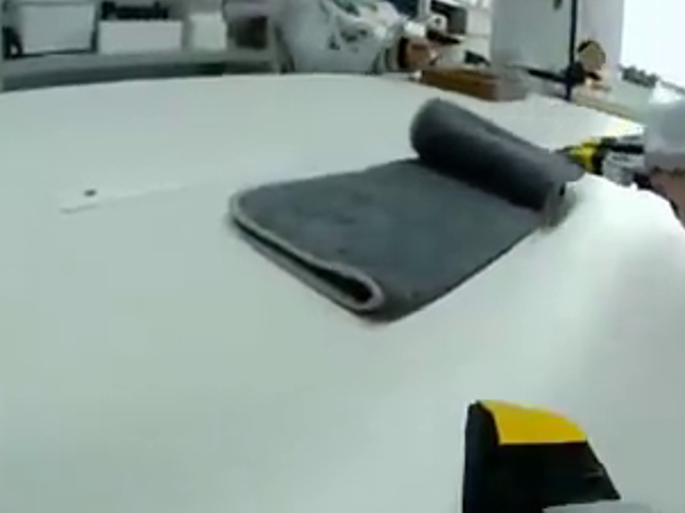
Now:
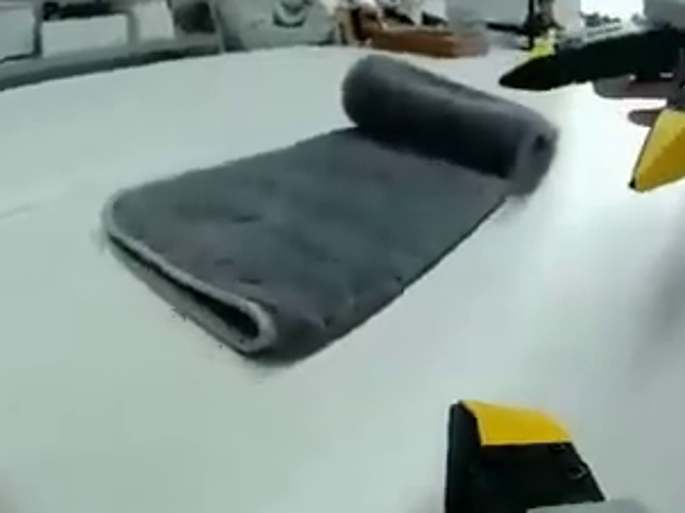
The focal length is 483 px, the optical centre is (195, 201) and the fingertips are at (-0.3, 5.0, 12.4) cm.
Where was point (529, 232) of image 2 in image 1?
[552, 260]
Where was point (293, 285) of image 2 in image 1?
[389, 269]
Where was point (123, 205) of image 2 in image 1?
[248, 200]
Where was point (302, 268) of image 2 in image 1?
[393, 260]
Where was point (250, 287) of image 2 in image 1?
[360, 268]
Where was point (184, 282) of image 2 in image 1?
[308, 261]
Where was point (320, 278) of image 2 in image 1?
[406, 268]
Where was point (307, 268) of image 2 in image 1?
[396, 260]
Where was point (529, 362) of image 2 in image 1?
[545, 371]
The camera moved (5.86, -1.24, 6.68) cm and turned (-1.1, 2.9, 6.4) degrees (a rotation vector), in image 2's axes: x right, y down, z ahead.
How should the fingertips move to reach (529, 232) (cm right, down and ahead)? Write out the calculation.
Match in image 1: (552, 260)
Lens distortion: too large to triangulate
Depth by eye ≈ 23.6 cm
Right of the camera ≈ 19.8 cm
Down from the camera ≈ 1.9 cm
From the fingertips = (right, down, depth) − fingertips = (19.8, 1.9, 23.6) − (-0.3, 5.0, 12.4) = (20.1, -3.1, 11.2) cm
Would closing now pinch that exact spot? no
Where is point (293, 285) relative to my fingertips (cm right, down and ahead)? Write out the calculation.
Match in image 1: (389, 269)
Lens distortion: too large to triangulate
Depth by eye ≈ 19.2 cm
Right of the camera = (x − centre x) × depth ÷ focal length = (293 − 195) × 19.2 ÷ 483 = 3.9 cm
Down from the camera = (y − centre y) × depth ÷ focal length = (285 − 201) × 19.2 ÷ 483 = 3.3 cm
From the fingertips = (right, down, depth) − fingertips = (3.9, 3.3, 19.2) − (-0.3, 5.0, 12.4) = (4.2, -1.7, 6.8) cm
Would closing now pinch that exact spot? no
